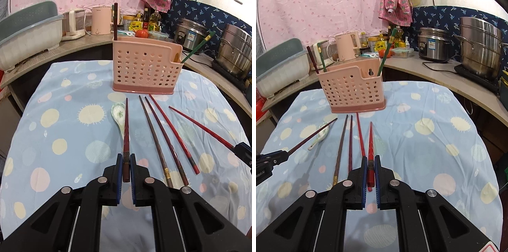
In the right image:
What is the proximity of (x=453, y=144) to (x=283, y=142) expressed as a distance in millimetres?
487

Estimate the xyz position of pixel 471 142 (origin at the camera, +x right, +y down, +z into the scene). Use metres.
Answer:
(0.221, 0.036, 0.233)

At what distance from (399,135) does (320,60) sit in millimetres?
792

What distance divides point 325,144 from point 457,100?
1.423 feet

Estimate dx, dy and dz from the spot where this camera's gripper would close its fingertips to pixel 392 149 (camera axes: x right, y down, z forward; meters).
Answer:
(0.033, 0.009, 0.126)

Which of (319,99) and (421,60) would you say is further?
(421,60)

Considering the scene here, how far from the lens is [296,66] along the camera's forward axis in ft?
1.702

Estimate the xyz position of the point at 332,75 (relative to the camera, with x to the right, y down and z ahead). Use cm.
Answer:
(-13.3, -14.0, 28.8)

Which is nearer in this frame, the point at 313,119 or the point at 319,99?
the point at 313,119

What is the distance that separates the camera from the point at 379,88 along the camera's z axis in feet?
1.057

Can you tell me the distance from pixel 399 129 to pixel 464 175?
0.188 meters

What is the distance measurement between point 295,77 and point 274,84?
0.475 ft

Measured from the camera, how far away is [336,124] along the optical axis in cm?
33.6

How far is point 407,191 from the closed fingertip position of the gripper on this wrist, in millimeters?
69

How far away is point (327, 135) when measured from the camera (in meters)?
0.305

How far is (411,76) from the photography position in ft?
1.979

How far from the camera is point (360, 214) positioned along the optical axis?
15.8cm

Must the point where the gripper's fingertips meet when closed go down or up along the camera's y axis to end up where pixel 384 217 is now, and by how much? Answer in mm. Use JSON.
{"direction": "down", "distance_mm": 106}

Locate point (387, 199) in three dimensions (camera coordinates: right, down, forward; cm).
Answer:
(0.4, 4.3, 6.1)

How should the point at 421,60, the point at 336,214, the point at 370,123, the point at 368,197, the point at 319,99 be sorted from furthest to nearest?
the point at 421,60, the point at 319,99, the point at 370,123, the point at 368,197, the point at 336,214

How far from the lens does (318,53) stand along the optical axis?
0.643m

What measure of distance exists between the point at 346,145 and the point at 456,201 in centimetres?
26.4

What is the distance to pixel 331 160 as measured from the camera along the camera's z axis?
0.246m

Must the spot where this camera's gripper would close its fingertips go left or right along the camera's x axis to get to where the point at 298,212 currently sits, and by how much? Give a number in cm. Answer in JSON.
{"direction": "left", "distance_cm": 3.3}

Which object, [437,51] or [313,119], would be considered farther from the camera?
[437,51]

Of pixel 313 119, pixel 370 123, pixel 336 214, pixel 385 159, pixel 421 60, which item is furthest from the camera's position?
pixel 421 60

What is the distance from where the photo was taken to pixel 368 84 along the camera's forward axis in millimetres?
310
